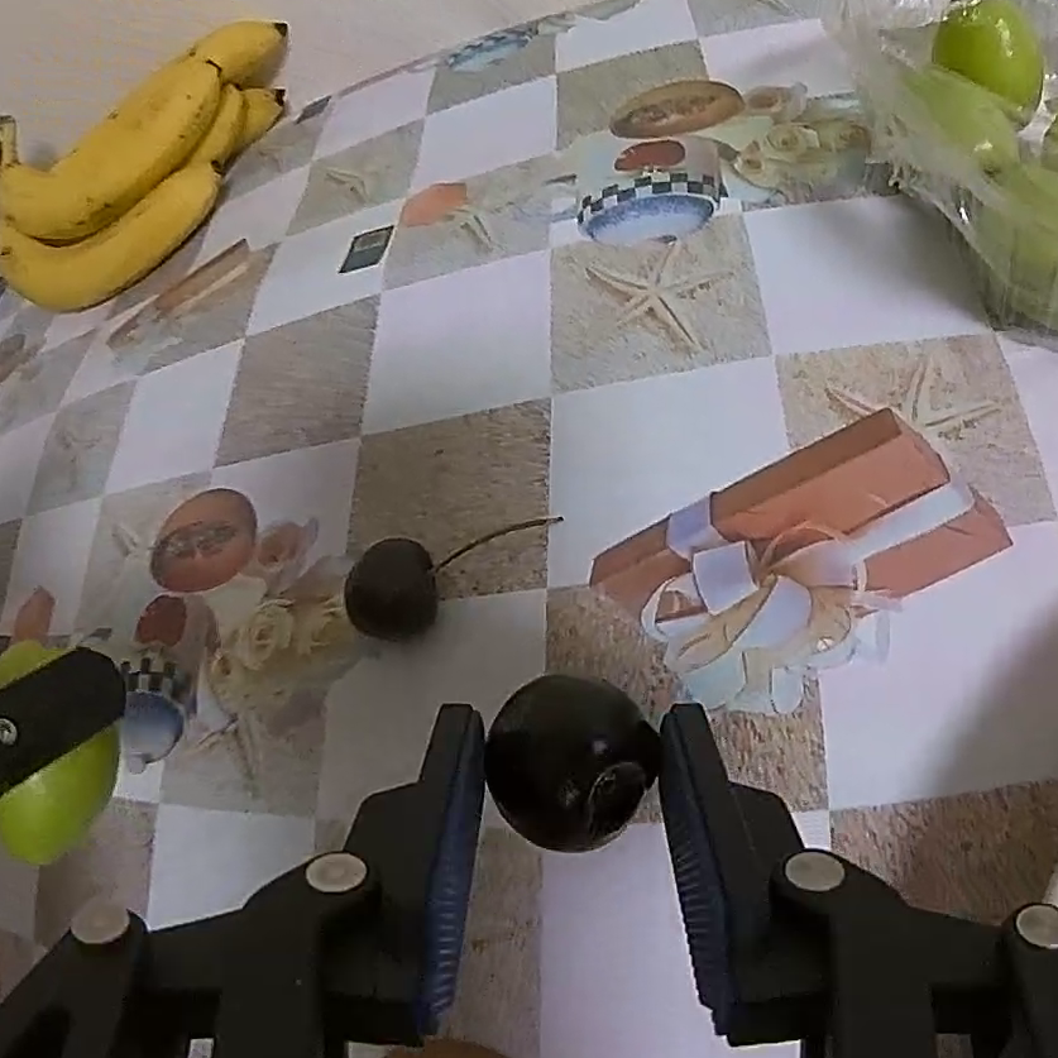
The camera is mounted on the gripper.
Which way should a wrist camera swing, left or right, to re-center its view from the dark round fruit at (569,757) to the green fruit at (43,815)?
Left
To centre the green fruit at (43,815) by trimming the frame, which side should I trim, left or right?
Right
